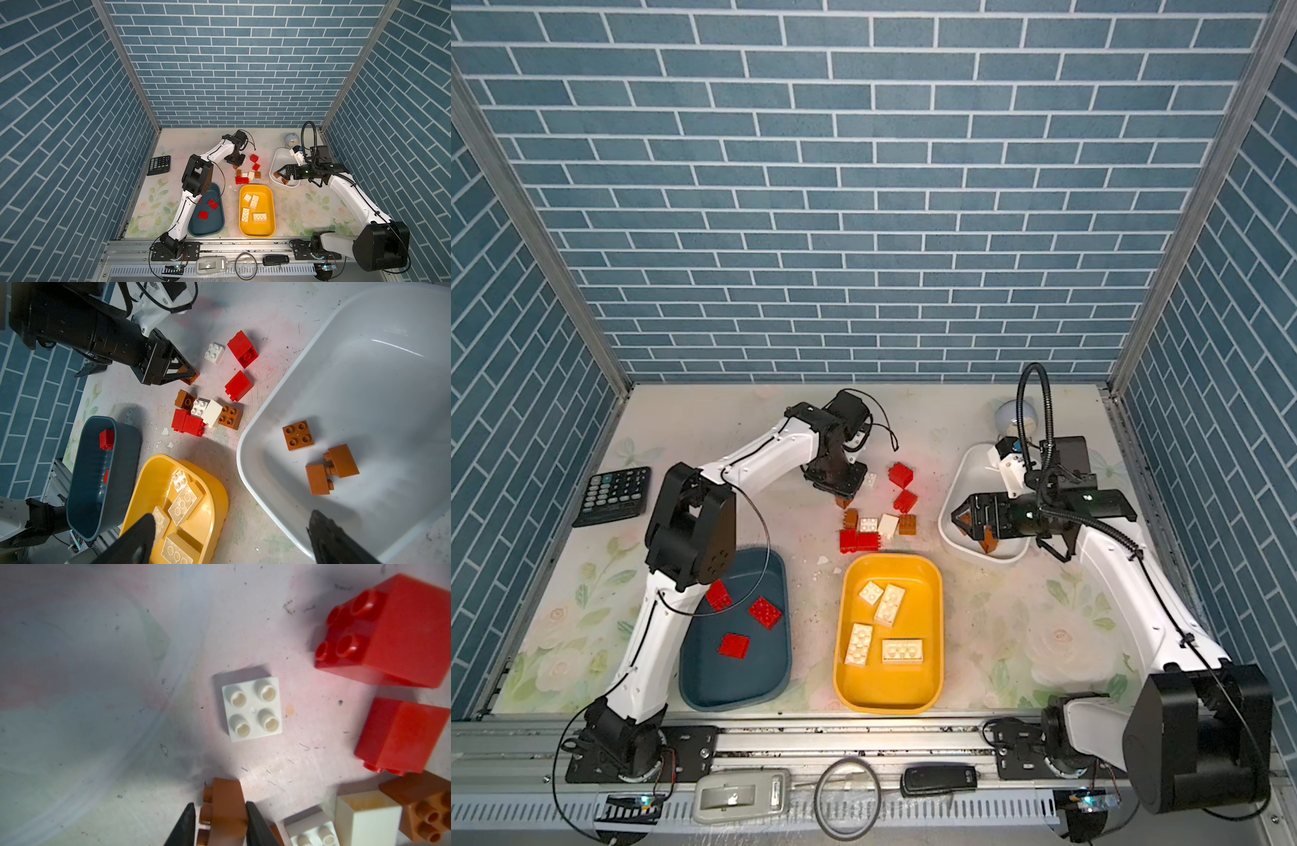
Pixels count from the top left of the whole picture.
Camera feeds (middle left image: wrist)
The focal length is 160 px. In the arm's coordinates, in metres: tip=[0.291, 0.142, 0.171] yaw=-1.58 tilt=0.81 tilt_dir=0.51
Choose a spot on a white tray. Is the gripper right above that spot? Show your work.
White tray: pixel (366, 367)
Spot straight below the gripper: (277, 487)
Error right in the picture ≈ 0.122 m
Error up in the picture ≈ 0.144 m
Picture right, in the arm's axes = (cos(yaw), sin(yaw)) = (cos(-1.58), sin(-1.58)) = (-0.009, -1.000)
Picture up, in the arm's axes = (-sin(yaw), cos(yaw)) = (1.000, -0.009)
Move = error right × picture right + error up × picture up = 0.122 × (-0.009, -1.000) + 0.144 × (1.000, -0.009) = (0.143, -0.123) m
Goal = tip + move = (0.291, 0.142) + (0.143, -0.123) = (0.434, 0.019) m
Length of the move = √(0.143² + (-0.123)²) = 0.189 m
Lined up (within 0.02 m)? 0.189 ≥ 0.02, so no
